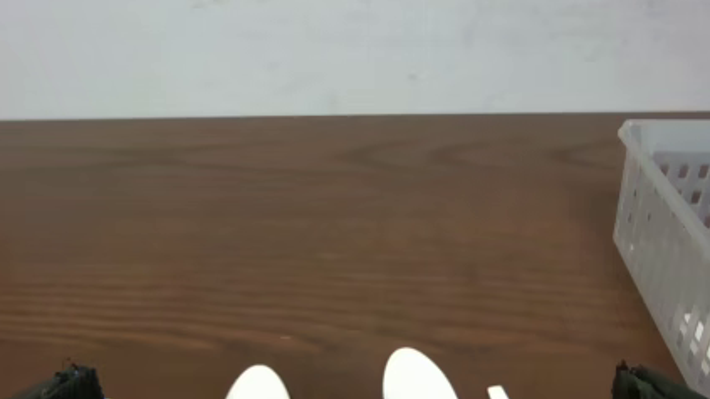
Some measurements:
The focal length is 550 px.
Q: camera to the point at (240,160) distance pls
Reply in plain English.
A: Looking through the camera, the point at (240,160) is about 530 mm away.
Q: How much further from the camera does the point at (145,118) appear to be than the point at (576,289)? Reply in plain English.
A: From the viewpoint, the point at (145,118) is farther than the point at (576,289) by approximately 266 mm.
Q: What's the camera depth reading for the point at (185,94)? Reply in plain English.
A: The depth of the point at (185,94) is 608 mm.
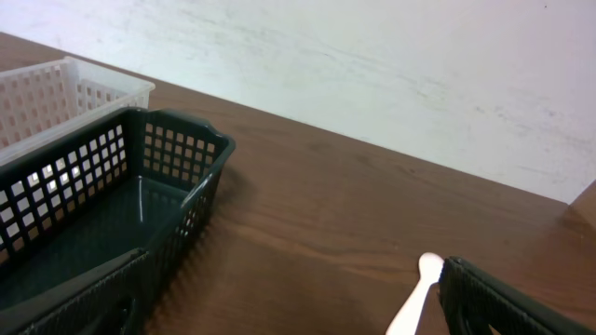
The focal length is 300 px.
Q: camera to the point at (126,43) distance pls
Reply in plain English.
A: Looking through the camera, the point at (126,43) is about 568 mm away.
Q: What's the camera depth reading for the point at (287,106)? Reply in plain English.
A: The depth of the point at (287,106) is 589 mm.
